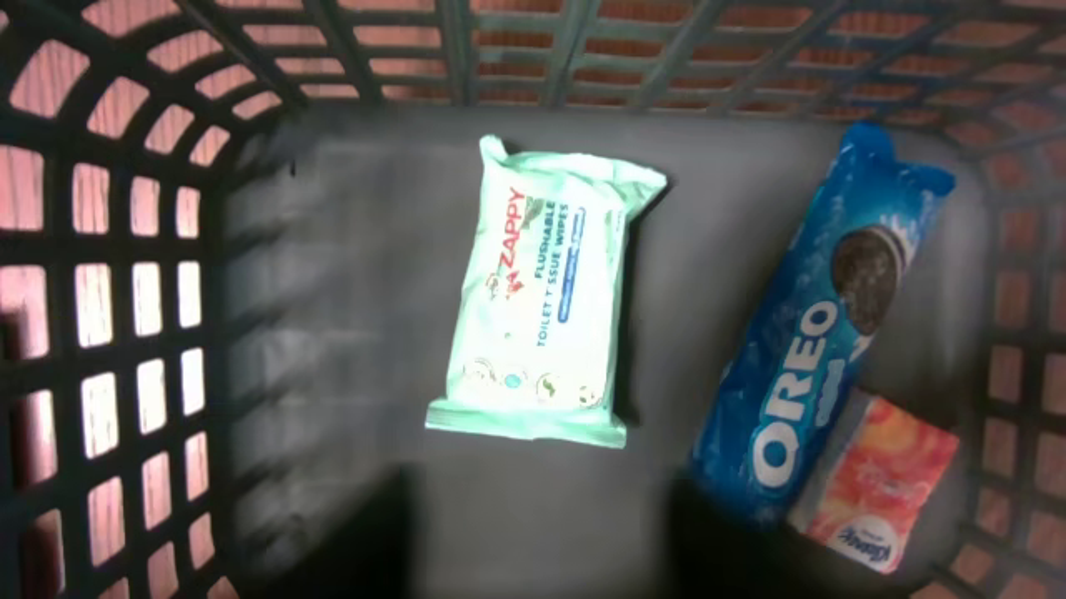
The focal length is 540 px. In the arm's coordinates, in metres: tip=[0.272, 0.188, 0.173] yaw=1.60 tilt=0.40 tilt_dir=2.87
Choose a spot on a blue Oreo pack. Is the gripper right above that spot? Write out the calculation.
Blue Oreo pack: at (878, 198)
Going straight down, the gripper lands at: (495, 355)
Offset right in the picture: about 0.167 m
Offset up in the picture: about 0.069 m
Picture right, in the arm's axes = (cos(yaw), sin(yaw)) = (cos(1.60), sin(1.60)) = (-0.029, 1.000)
Picture up, in the arm's axes = (-sin(yaw), cos(yaw)) = (-1.000, -0.029)
Move = offset right * picture right + offset up * picture up = 0.167 * (-0.029, 1.000) + 0.069 * (-1.000, -0.029) = (-0.074, 0.165) m
Goal = tip + move = (0.272, 0.188) + (-0.074, 0.165) = (0.198, 0.353) m
Distance to move = sqrt((-0.074)^2 + 0.165^2) = 0.181 m
Lined up (within 0.02 m)? 0.181 >= 0.02, so no
